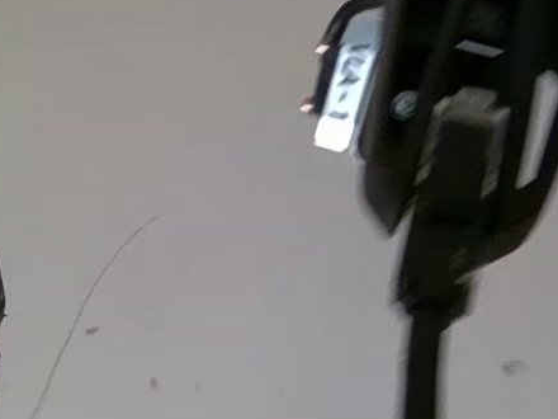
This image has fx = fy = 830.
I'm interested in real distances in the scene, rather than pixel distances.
(1) what is distance between the spot at pixel (373,299) and the spot at pixel (74,17)
Use a full sentence.
Solution: In the real scene, the spot at pixel (373,299) and the spot at pixel (74,17) are separated by 263 millimetres, point to point.
(2) Let me know the depth of the spot at pixel (27,406). Use a full sentence.
Solution: The spot at pixel (27,406) has a depth from the camera of 441 millimetres.
(3) Estimate the real-world distance between the spot at pixel (304,32) and the spot at pixel (228,43). Use a full sentence.
Solution: Taking depth into account, the spot at pixel (304,32) and the spot at pixel (228,43) are 58 millimetres apart.
(4) Is the spot at pixel (97,191) more remote from the camera than the spot at pixel (304,32)? Yes or no?
Solution: No.
